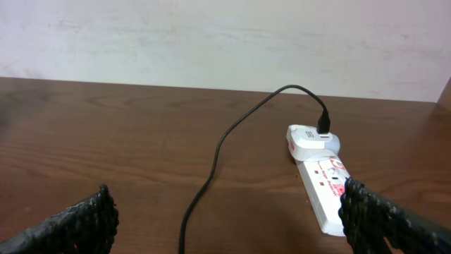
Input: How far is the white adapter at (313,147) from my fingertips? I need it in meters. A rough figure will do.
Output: 0.27 m from the fingertips.
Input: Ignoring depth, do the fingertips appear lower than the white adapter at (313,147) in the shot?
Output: Yes.
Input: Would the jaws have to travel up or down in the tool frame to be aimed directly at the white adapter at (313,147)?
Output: You'd move down.
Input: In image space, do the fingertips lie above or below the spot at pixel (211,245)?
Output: The fingertips appear above the spot at pixel (211,245) in the image.
